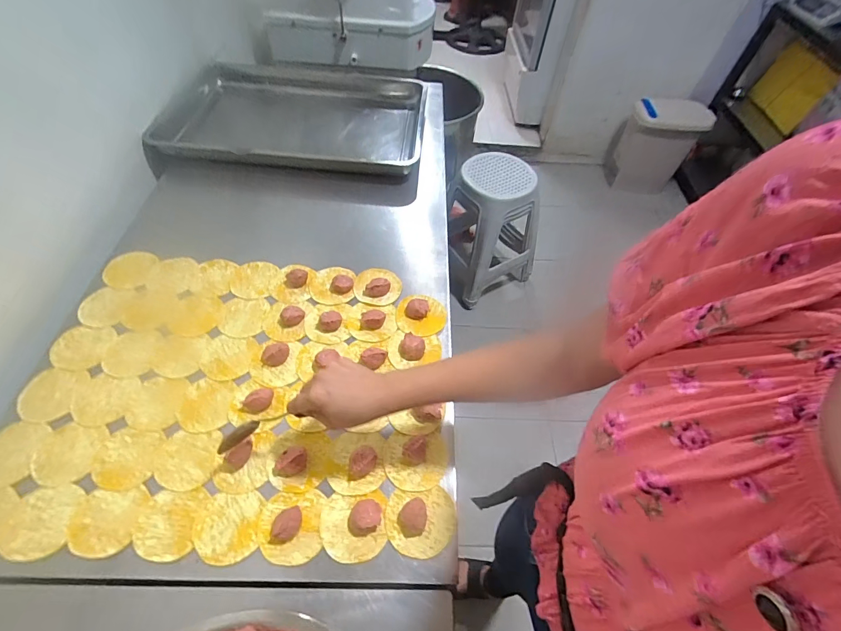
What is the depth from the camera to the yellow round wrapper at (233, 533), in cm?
46.1
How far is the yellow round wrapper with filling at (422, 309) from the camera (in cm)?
65.0
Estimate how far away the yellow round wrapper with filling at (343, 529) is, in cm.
45.9
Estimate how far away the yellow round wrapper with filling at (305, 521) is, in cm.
45.6
